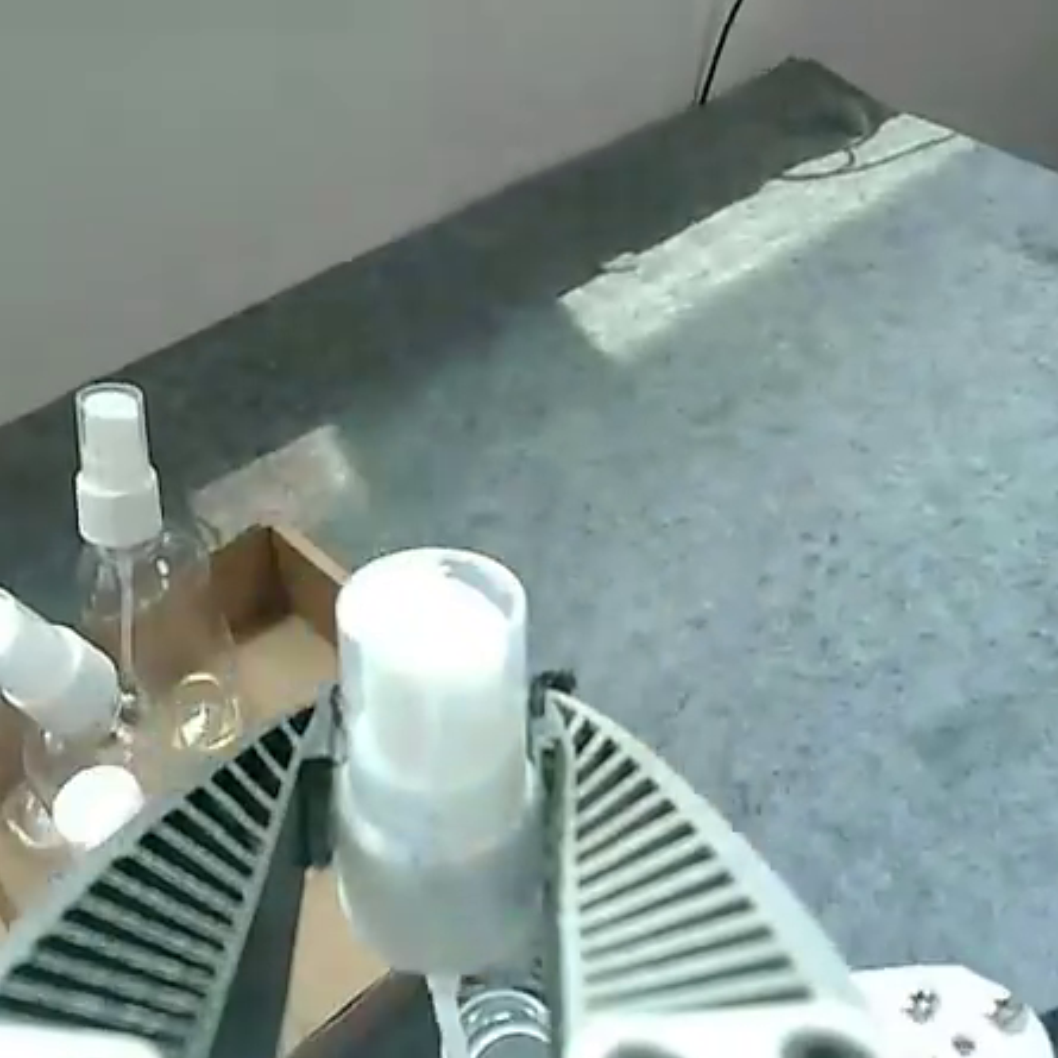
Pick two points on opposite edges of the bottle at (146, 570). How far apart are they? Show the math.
Actual span ≈ 3.8 cm
Edges: (83, 588), (207, 553)
Apparent span = sqrt((207 - 83)^2 + (588 - 553)^2) = 129 px
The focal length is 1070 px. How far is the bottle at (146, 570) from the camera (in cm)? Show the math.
Distance = focal length * actual span / apparent span = 1070 * 3.8 / 129 = 31.5 cm
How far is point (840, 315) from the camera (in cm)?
50.8
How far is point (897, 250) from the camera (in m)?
0.538
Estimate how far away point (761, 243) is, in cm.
55.1
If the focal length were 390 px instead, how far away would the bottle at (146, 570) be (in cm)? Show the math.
Distance = focal length * actual span / apparent span = 390 * 3.8 / 129 = 11.5 cm
